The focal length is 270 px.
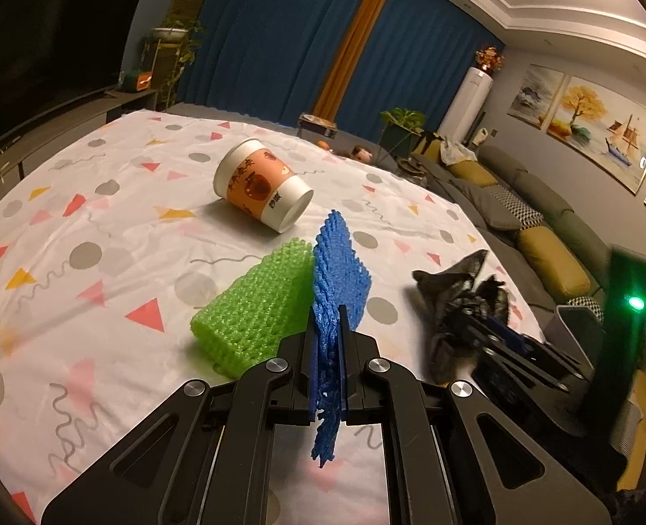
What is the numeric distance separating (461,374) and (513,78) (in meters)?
3.62

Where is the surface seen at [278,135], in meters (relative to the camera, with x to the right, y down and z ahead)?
(-0.085, -0.236, 0.454)

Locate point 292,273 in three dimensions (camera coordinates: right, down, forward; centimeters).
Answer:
(-2.1, 0.7, 18.1)

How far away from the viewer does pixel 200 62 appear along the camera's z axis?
2.13 metres

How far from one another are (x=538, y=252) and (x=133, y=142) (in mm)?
2004

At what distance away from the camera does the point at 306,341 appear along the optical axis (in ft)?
0.31

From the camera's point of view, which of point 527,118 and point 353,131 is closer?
point 527,118

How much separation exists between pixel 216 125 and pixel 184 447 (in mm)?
500

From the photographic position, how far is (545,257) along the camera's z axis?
128.2 cm

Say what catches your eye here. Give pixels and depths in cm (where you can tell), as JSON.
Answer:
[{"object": "white cloth", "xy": [91, 233]}, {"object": "green foam net", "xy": [252, 312]}, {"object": "blue foam net", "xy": [338, 277]}, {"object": "black bag", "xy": [458, 286], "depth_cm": 21.6}, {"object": "paper cup", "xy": [263, 185], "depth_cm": 22.0}]

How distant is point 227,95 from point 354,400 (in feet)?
10.74

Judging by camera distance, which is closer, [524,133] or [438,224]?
[438,224]

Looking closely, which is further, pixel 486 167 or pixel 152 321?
pixel 486 167

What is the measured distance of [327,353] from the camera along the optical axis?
100mm

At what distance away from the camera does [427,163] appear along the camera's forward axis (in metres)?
2.19

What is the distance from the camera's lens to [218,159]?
1.057 feet

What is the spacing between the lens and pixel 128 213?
195mm

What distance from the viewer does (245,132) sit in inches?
16.83
